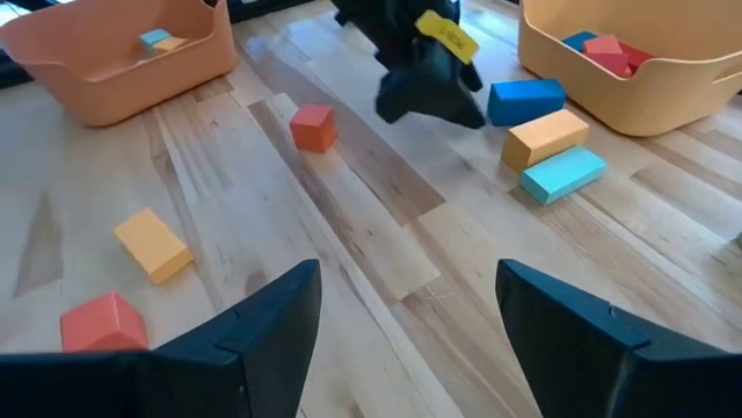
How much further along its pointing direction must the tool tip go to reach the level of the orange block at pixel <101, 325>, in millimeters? 76 millimeters.
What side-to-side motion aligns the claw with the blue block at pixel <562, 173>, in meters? Right by 0.13 meters.
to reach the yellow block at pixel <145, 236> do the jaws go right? No.
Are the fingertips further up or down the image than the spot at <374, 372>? Up.
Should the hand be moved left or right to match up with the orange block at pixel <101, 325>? Left.
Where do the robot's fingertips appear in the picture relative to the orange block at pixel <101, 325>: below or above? Above.
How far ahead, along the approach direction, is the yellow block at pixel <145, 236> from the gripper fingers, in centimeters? 15 centimeters.
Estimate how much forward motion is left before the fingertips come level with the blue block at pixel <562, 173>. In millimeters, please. 183 millimeters.
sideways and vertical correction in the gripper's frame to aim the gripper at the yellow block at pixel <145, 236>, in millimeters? Left by 178 millimeters and down by 56 millimeters.
